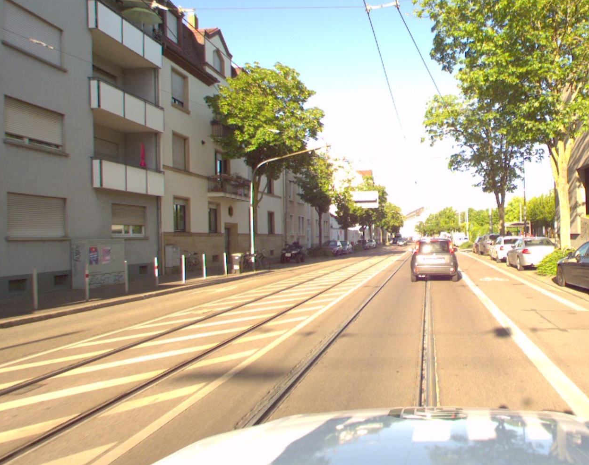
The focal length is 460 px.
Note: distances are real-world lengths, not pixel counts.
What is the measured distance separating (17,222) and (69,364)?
35.7 ft

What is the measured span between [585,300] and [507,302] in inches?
77.1

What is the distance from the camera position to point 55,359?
7.38m

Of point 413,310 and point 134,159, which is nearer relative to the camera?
point 413,310

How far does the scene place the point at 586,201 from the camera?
28.0 meters

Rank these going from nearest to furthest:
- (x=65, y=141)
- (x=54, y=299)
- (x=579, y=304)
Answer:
(x=579, y=304)
(x=54, y=299)
(x=65, y=141)

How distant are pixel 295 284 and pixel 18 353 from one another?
9235 mm

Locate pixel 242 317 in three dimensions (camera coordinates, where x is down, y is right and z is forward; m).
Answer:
(1.68, -0.91, 9.75)

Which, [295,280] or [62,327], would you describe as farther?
[295,280]

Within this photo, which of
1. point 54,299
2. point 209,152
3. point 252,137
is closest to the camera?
point 54,299

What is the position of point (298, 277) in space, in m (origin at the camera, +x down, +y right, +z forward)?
(1.83, 0.36, 19.46)

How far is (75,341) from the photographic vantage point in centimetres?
887

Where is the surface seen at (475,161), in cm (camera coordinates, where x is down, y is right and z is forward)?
(-444, 1137, 2702)

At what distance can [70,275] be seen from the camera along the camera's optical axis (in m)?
18.0

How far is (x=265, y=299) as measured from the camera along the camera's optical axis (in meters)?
12.7

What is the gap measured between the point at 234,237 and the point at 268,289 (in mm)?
16098

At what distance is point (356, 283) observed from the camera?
15461mm

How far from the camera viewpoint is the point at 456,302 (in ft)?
32.1

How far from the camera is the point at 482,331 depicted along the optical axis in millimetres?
6785

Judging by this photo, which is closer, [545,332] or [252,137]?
[545,332]

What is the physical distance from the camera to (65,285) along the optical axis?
1793 cm

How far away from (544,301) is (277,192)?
3059 centimetres

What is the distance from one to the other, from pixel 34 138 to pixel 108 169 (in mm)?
2683
